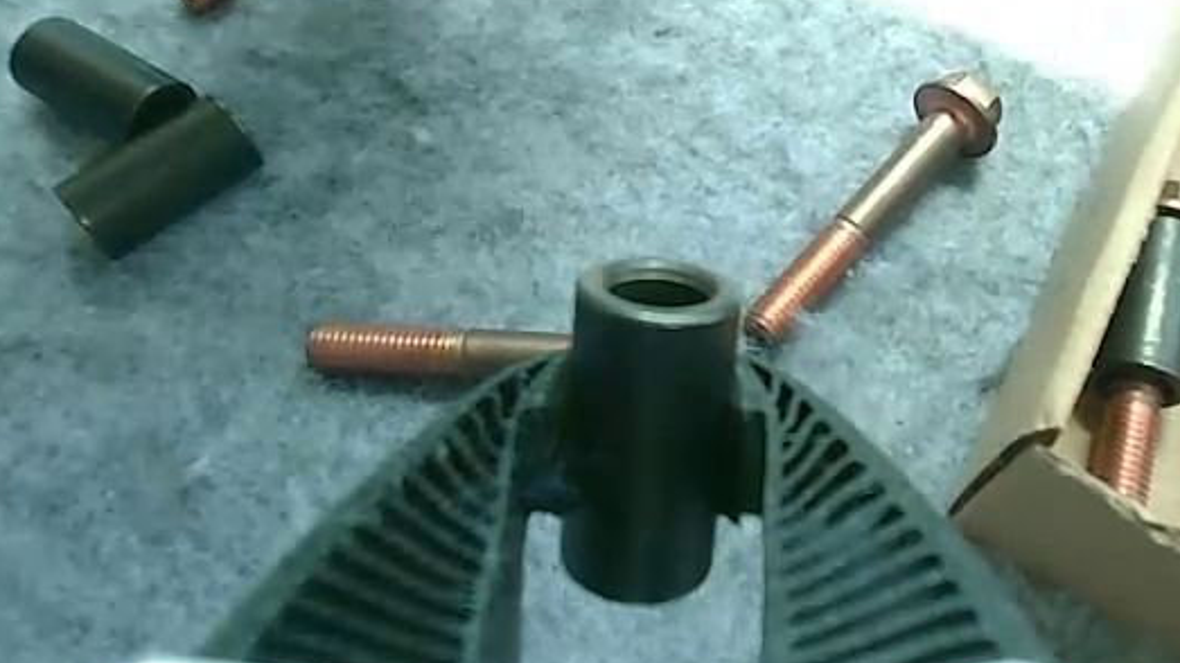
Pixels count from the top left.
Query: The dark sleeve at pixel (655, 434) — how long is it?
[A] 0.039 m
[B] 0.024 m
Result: A
